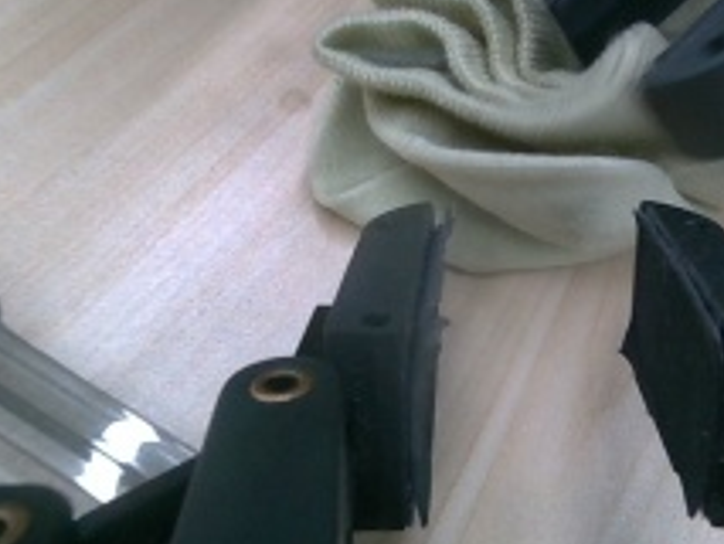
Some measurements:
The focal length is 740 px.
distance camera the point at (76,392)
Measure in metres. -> ~0.118 metres.
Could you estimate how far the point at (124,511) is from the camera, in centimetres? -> ~6.6 centimetres.
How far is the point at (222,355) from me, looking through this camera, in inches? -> ~4.9 inches.
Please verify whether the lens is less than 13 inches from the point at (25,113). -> Yep.
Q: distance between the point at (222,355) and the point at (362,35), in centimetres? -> ~5.8 centimetres.
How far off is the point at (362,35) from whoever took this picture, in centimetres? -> ~12.6 centimetres.
